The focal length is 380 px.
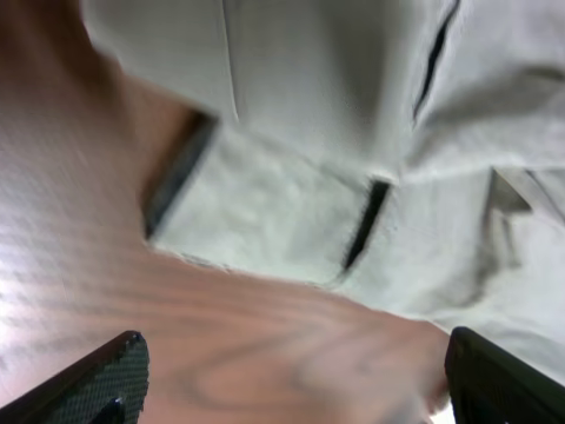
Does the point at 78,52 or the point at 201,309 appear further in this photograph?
the point at 201,309

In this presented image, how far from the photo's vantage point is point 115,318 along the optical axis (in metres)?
0.168

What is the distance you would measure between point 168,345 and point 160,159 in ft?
0.330

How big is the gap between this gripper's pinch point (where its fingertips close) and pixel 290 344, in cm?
17.5

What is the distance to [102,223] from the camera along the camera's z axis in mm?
145

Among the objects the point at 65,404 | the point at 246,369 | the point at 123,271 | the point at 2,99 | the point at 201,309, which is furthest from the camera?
the point at 246,369

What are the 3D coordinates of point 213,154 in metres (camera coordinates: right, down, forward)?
(-0.027, -0.022, 0.151)

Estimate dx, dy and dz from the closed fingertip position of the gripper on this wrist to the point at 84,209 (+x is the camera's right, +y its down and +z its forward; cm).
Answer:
(-7.2, -3.5, 4.3)

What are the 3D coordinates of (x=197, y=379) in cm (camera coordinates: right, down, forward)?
(-4.9, 9.7, 22.0)

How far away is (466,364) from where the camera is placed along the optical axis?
7.9 centimetres

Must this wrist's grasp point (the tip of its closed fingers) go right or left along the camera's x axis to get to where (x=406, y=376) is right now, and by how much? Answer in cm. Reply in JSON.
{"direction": "right", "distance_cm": 14.4}

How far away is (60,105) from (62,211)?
0.037 m

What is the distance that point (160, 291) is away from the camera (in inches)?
6.92

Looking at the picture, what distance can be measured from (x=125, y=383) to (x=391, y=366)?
1.190ft

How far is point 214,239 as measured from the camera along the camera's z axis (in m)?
0.169

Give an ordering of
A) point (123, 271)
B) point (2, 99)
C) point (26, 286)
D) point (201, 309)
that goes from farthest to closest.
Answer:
point (201, 309) > point (123, 271) > point (26, 286) > point (2, 99)

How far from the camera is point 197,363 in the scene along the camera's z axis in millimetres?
213

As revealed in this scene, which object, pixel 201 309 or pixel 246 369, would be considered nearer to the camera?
pixel 201 309

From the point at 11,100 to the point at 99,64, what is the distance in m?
0.027

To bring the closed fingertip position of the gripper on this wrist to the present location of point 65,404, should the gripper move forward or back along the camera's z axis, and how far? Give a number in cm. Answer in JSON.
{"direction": "back", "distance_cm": 2.7}

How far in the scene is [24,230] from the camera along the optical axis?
13.0 cm

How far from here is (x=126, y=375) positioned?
9.0 centimetres

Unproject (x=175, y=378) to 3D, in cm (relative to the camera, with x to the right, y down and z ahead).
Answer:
(-5.8, 9.1, 20.9)

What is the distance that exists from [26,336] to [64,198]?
0.197 feet

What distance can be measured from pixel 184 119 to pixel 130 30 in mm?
35

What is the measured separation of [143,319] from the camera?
177mm
